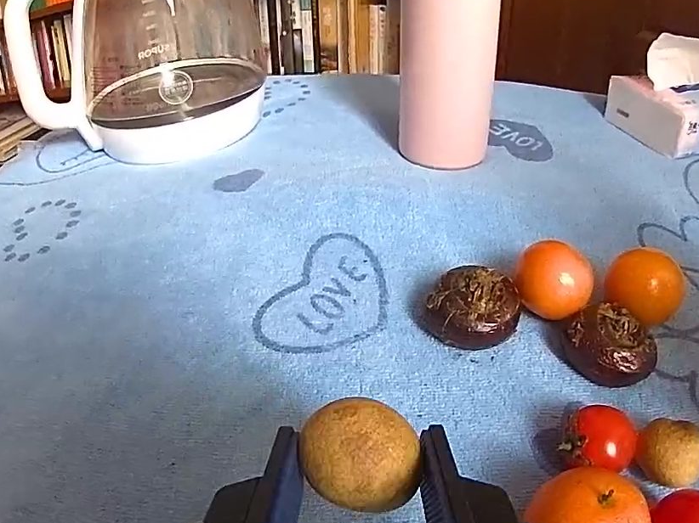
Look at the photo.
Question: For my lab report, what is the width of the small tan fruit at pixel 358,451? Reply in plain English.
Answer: Measured across, the small tan fruit at pixel 358,451 comes to 0.026 m.

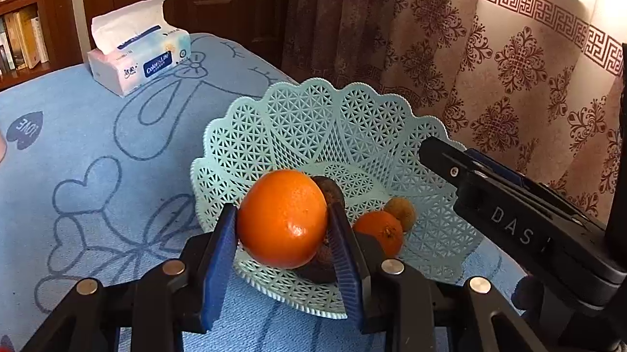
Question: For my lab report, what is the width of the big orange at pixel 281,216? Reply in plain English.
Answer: Measured across, the big orange at pixel 281,216 comes to 0.034 m.

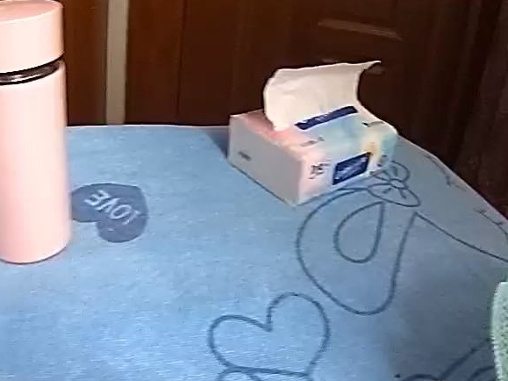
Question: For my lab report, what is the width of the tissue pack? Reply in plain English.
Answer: Measured across, the tissue pack comes to 0.129 m.

